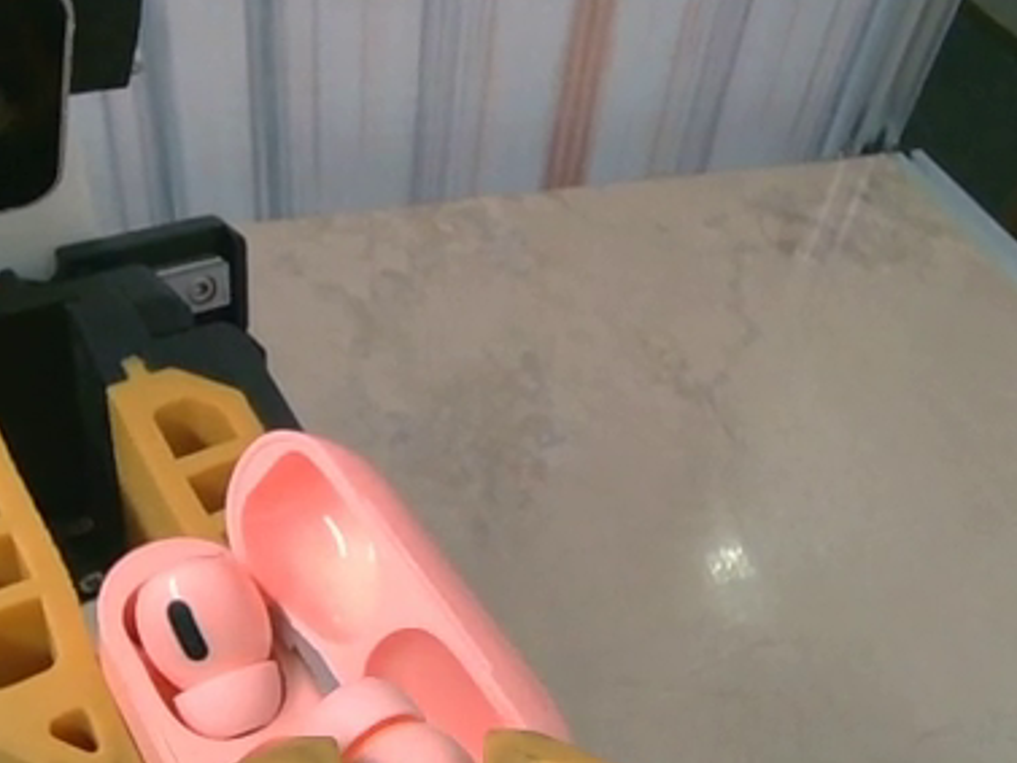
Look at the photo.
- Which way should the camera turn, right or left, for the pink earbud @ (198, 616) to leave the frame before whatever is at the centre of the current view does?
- right
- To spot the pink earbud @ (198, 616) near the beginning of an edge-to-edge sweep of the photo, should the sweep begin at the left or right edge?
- left
